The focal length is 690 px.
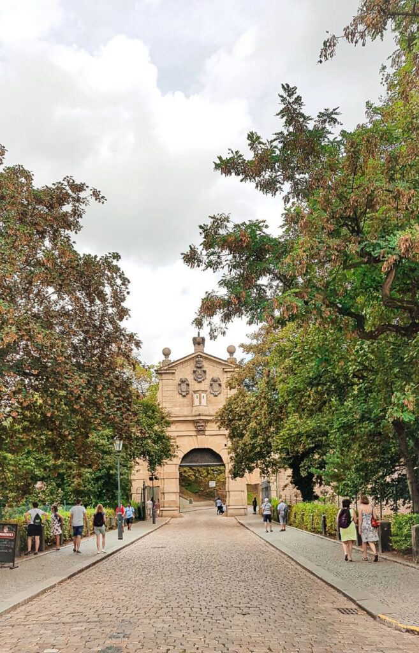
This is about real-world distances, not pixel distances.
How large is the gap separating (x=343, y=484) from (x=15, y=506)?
14.6 metres

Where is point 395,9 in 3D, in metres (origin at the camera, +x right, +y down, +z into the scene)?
(3.20, -5.45, 11.77)

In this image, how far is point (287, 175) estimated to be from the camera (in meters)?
14.6

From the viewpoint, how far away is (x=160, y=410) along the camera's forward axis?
5262 centimetres

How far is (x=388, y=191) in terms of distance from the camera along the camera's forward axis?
11.7 m

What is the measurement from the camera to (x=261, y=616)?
974cm

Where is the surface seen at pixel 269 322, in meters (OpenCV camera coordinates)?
(1.04, -0.07, 11.92)

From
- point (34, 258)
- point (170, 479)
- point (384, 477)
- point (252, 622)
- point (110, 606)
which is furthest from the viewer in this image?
point (170, 479)

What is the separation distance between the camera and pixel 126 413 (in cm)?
1859

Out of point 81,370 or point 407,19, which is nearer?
point 407,19

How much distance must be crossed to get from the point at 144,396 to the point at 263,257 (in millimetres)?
8163

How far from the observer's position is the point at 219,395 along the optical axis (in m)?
60.6

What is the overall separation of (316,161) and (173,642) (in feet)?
32.0

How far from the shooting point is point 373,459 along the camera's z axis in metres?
21.5

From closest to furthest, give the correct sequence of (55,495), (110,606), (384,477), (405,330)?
(110,606)
(405,330)
(384,477)
(55,495)

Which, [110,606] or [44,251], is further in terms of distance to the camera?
[44,251]

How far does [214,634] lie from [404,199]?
6.98 metres

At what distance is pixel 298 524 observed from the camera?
34.6 meters

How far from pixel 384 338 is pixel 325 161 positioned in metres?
5.34

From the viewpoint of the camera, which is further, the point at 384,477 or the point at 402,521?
the point at 384,477

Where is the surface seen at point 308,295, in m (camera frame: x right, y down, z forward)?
(1.67, -0.52, 11.55)

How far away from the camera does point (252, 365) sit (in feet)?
123

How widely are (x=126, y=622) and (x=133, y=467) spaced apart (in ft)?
128
